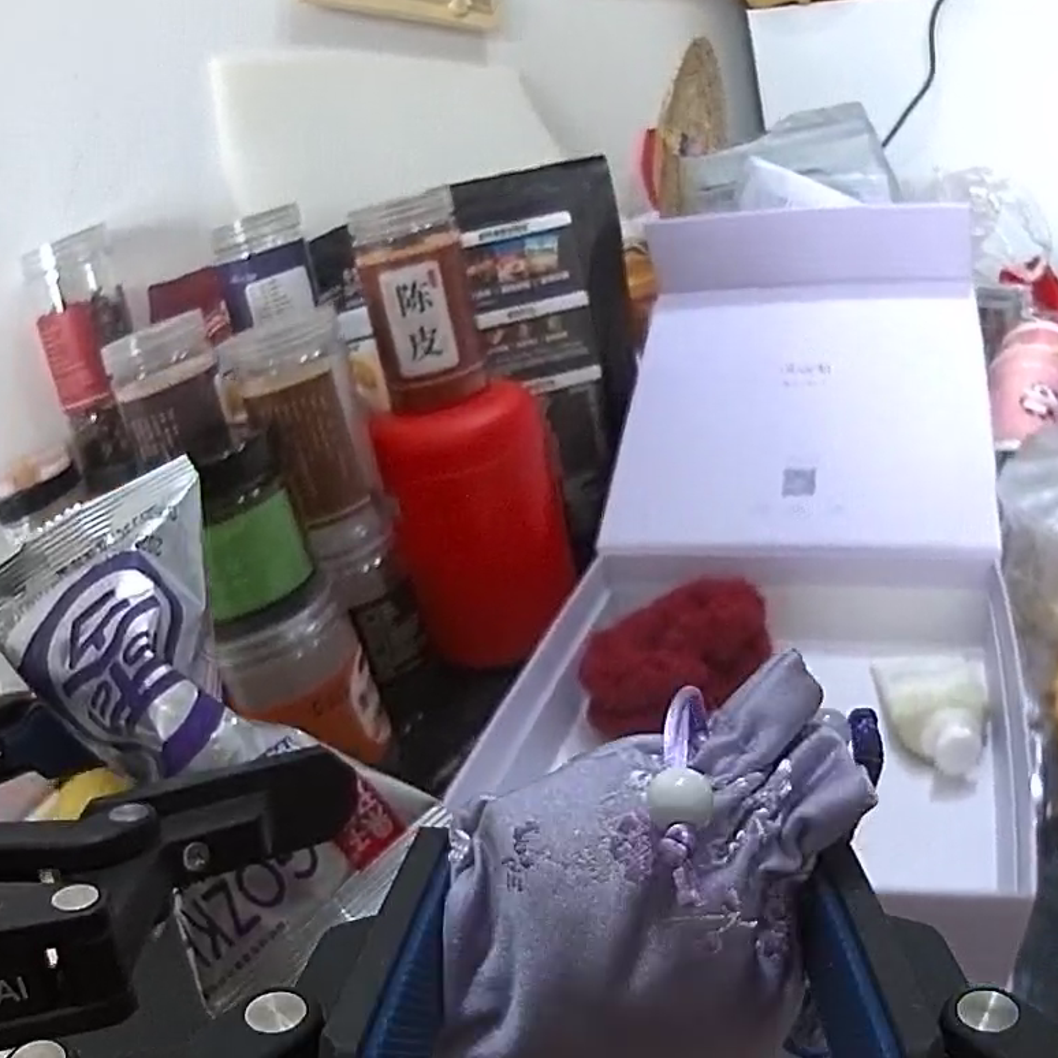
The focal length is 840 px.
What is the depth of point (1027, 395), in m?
0.550
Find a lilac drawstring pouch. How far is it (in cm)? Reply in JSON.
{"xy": [622, 958], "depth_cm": 9.4}
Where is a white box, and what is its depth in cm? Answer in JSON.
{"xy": [804, 446], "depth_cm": 46.8}
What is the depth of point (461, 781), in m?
0.329
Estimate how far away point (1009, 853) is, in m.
0.292
